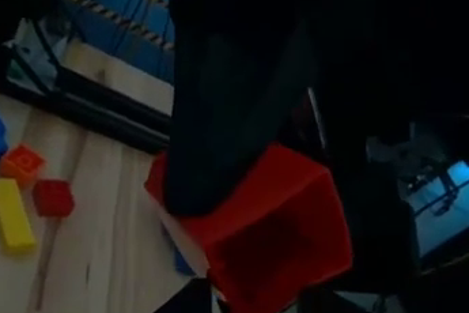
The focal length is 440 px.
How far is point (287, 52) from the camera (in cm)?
11.9
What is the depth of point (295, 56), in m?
0.119
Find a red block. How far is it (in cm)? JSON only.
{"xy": [272, 238], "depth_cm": 11.3}
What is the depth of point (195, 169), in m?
0.099
